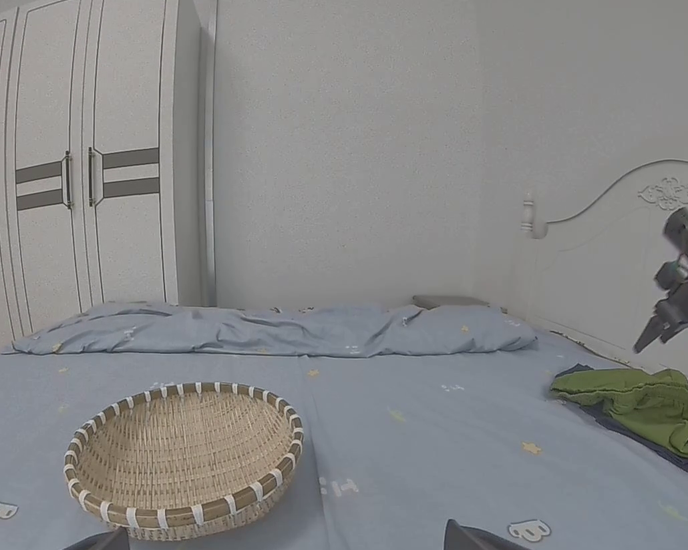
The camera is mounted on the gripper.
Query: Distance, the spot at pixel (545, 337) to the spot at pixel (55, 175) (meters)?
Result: 2.02
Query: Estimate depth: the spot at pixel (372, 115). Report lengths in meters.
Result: 1.93
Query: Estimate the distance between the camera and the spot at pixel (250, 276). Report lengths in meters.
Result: 1.87
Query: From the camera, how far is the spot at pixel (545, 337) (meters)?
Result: 1.22
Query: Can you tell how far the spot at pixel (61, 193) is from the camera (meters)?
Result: 1.16
